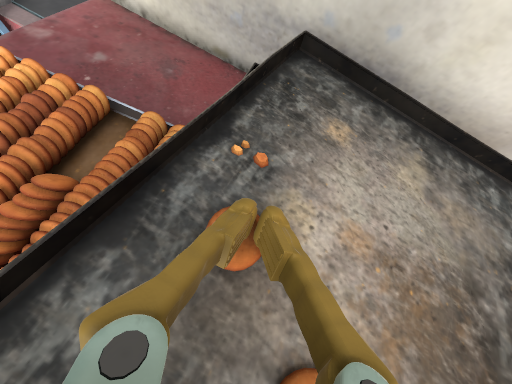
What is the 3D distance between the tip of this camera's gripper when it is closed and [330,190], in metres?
0.090

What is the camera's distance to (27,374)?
97 millimetres

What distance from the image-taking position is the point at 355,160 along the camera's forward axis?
0.682ft

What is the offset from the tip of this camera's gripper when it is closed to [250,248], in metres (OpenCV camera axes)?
(-0.004, 0.021, 0.000)

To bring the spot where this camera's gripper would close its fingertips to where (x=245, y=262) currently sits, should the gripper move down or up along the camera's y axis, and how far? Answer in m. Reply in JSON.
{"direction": "down", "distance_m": 0.030}

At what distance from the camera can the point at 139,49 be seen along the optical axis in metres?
0.416

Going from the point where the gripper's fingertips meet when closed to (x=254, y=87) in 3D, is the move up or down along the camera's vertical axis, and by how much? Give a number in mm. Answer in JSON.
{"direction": "up", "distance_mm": 138}

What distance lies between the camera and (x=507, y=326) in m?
0.167

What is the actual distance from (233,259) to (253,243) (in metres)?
0.017

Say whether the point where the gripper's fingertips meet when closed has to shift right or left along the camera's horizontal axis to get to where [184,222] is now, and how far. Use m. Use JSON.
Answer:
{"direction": "left", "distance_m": 0.053}

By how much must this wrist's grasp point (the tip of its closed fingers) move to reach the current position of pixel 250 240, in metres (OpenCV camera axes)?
(-0.004, 0.016, 0.002)

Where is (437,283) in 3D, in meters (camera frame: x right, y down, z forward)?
(0.160, 0.081, 0.169)

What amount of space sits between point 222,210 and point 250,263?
4.3 cm

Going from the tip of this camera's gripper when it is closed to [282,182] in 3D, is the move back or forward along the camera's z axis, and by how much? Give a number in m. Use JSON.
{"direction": "forward", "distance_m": 0.042}

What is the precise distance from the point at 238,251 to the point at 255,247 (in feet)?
0.041

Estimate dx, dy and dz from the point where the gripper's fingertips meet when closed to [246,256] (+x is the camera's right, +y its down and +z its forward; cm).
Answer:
(-0.6, 2.6, -0.2)

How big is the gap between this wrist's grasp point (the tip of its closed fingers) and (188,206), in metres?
0.054

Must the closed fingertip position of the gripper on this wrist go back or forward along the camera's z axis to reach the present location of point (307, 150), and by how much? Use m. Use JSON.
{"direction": "forward", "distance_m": 0.064}

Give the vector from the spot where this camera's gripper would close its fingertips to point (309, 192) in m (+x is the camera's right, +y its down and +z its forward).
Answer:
(0.050, -0.019, 0.044)

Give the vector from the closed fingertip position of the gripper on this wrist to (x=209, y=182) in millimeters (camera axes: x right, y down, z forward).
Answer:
(-39, -27, 26)
